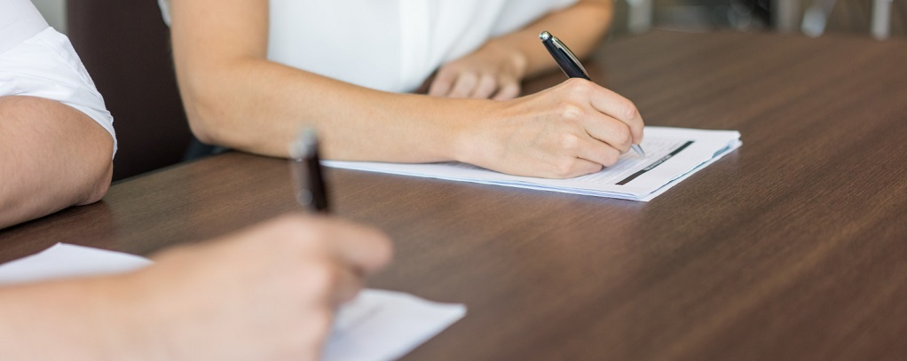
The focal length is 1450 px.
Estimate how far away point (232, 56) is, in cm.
127.2
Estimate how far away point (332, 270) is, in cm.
81.5
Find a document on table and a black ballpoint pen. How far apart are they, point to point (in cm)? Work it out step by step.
Document on table: pixel (607, 182), depth: about 113.6 cm
Black ballpoint pen: pixel (571, 65), depth: about 122.4 cm
Gap in the image plane: about 10.1 cm
Depth gap = 122.4 - 113.6 = 8.8 cm
Straight-line distance = sqrt(gap in the image plane^2 + depth gap^2) = sqrt(10.1^2 + 8.8^2) = 13.4 cm
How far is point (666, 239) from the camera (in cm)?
100.5
